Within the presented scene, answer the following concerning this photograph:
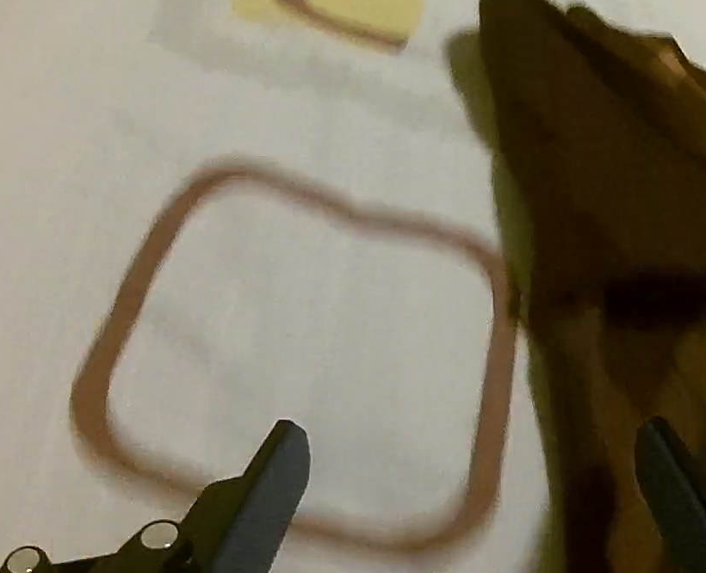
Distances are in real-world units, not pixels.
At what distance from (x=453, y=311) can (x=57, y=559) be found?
4.62 inches

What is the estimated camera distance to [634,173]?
161mm

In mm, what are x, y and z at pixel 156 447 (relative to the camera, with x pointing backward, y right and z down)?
(-109, -45, 35)

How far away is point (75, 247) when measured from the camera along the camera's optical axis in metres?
0.130

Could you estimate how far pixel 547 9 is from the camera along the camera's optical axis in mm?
206

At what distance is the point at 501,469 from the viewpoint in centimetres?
11.7

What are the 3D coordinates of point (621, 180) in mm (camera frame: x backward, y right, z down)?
(-158, 88, -36)

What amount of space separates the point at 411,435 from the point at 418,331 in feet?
0.090

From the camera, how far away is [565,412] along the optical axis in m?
0.123

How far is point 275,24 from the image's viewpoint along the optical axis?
19.3 cm

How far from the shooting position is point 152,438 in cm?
11.0

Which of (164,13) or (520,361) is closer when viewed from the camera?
(520,361)

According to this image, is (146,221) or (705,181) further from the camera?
(705,181)

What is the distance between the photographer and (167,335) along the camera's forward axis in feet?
0.401

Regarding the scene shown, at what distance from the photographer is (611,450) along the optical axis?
0.115m

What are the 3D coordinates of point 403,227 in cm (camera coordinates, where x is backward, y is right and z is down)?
(-14.9, 1.4, -1.7)

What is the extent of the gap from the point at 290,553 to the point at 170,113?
0.133 m

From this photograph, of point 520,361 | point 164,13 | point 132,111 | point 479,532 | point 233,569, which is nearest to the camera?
point 233,569

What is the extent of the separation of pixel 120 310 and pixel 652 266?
0.149 metres

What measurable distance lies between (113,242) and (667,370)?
0.159 m

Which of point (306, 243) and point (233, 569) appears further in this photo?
point (306, 243)

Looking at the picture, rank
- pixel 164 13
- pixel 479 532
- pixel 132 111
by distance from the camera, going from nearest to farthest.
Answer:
pixel 479 532 < pixel 132 111 < pixel 164 13

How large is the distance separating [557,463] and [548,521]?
15 mm
